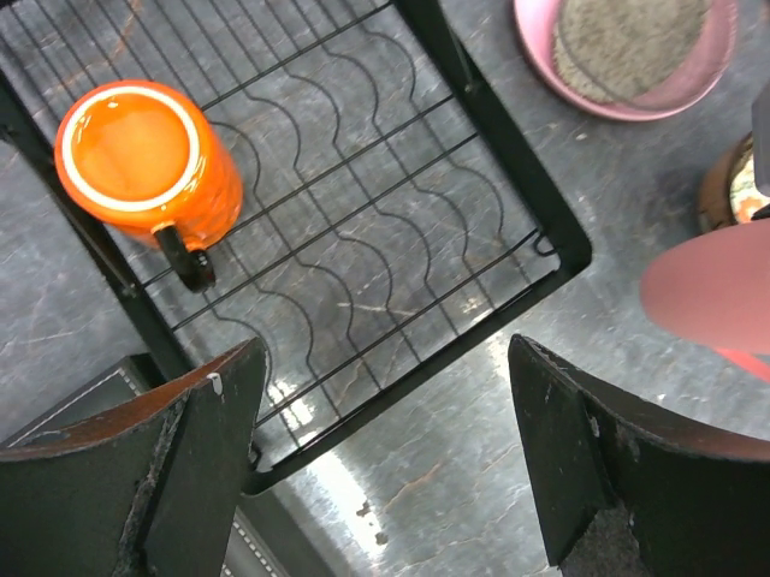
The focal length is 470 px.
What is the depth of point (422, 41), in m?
0.37
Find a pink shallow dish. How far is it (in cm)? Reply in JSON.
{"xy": [702, 69], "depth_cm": 40.1}
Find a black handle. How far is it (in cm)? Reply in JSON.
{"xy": [194, 267], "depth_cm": 28.9}
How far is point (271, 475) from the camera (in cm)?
34.0
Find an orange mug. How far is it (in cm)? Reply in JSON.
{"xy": [142, 161], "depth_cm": 25.6}
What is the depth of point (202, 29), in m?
0.37
